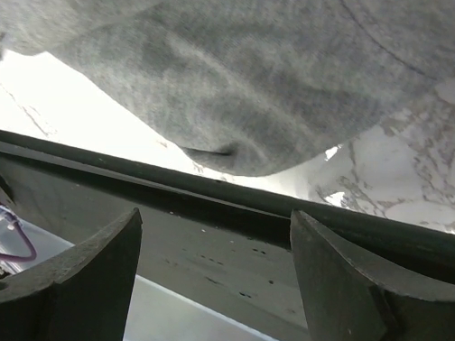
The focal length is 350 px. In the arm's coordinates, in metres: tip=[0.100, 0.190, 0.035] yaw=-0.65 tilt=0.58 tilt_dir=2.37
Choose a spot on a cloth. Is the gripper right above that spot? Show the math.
Cloth: pixel (260, 59)
Where the gripper would land: (247, 178)
Gap right in the picture: about 0.008 m
Gap up in the picture: about 0.069 m
Picture right, in the arm's axes = (cos(yaw), sin(yaw)) = (cos(-0.65), sin(-0.65)) = (0.796, -0.605)
Picture up, in the arm's axes = (-sin(yaw), cos(yaw)) = (0.605, 0.796)
Move = gap right * picture right + gap up * picture up = 0.008 * (0.796, -0.605) + 0.069 * (0.605, 0.796) = (0.048, 0.050) m
Goal = tip + move = (0.100, 0.190) + (0.048, 0.050) = (0.148, 0.240) m
Length of the move = sqrt(0.048^2 + 0.050^2) = 0.069 m
Lined up (within 0.02 m)? 0.069 >= 0.02, so no
